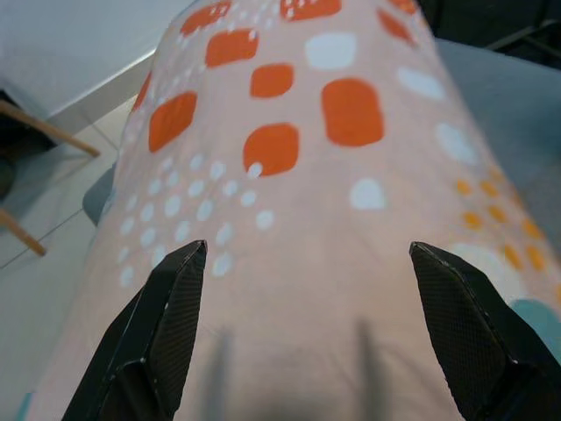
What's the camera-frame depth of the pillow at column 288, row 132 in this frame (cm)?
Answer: 24.0 cm
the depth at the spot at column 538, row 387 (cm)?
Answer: 6.4 cm
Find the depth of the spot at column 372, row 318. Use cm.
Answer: 18.0 cm
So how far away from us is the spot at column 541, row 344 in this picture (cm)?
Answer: 7.0 cm
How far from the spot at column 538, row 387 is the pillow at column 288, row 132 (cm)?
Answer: 19.8 cm
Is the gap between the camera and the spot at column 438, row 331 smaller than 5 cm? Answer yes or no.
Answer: no
